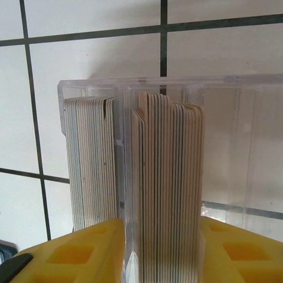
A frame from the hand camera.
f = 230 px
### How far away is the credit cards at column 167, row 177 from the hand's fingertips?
Around 0.025m to the credit cards at column 167, row 177.

